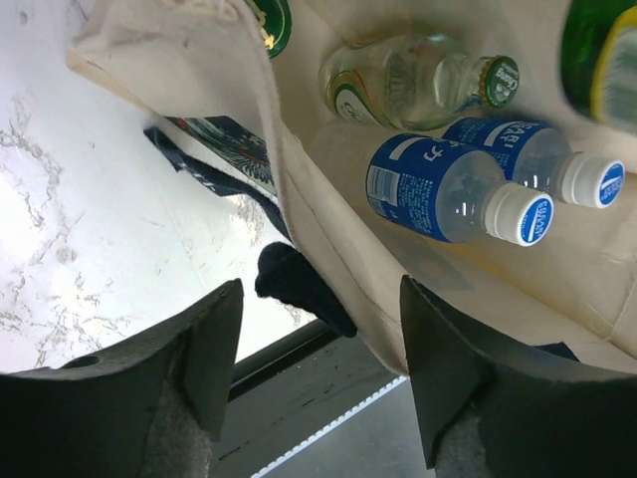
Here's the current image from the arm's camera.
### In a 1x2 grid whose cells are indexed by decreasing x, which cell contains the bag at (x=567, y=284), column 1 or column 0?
column 0

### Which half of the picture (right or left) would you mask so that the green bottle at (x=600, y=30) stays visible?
left

